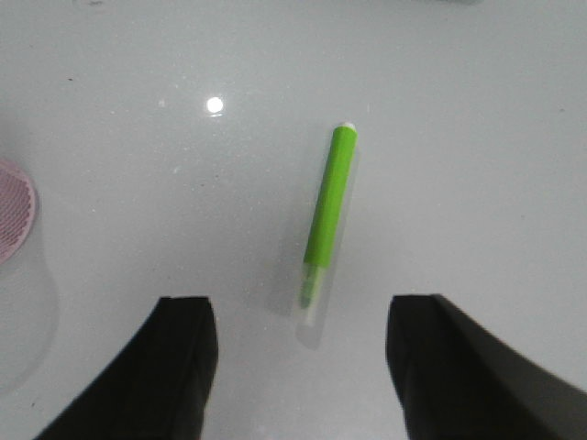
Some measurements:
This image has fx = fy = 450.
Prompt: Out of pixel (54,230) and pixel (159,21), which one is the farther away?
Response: Pixel (159,21).

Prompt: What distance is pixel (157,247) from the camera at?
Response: 29.2 cm.

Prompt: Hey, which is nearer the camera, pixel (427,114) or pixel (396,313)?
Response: Pixel (396,313).

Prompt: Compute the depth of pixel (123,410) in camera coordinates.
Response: 7.4 cm.

